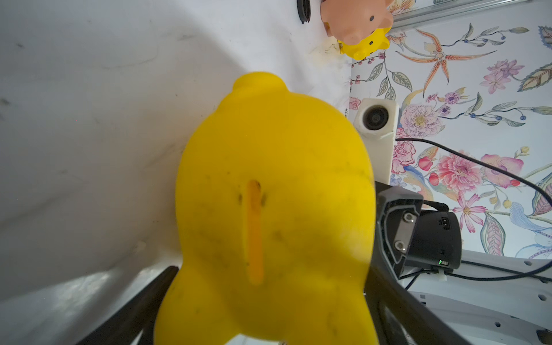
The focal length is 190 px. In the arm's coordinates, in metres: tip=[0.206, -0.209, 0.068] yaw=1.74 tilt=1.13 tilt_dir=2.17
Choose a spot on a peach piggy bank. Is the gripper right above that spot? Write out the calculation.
Peach piggy bank: at (351, 18)
Spot straight below the gripper: (191, 249)
Offset right in the image ≈ 0.263 m
Offset up in the image ≈ 0.252 m
Image right, in the arm's axes = (cos(yaw), sin(yaw)) = (cos(1.74), sin(1.74)) = (-0.168, 0.986)
Image up, in the arm's axes = (-sin(yaw), cos(yaw)) = (-0.986, -0.168)
Move = offset right · image right + offset up · image up = 0.263 · (-0.168, 0.986) + 0.252 · (-0.986, -0.168) = (-0.293, 0.217) m
New position = tip + move = (0.206, -0.209) + (-0.293, 0.217) = (-0.087, 0.008) m
Distance to move = √((-0.293)² + 0.217²) = 0.365 m
Lined up (within 0.02 m)? 0.365 ≥ 0.02, so no
